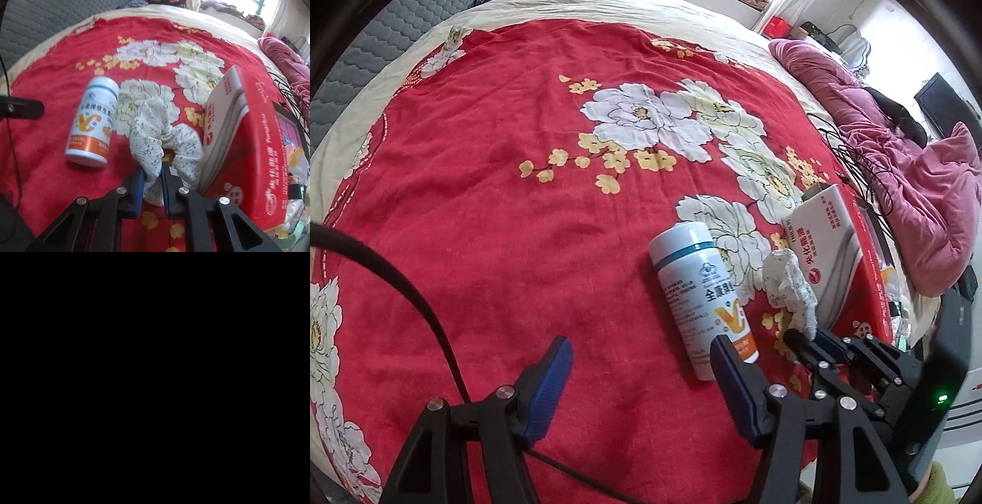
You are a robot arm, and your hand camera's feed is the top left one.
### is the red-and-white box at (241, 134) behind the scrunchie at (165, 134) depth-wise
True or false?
false

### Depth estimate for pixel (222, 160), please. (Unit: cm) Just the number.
10.1

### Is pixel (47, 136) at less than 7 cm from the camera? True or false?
false

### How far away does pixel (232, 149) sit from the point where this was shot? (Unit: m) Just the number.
0.094

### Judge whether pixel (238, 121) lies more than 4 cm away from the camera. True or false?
true

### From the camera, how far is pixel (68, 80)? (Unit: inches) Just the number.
8.1

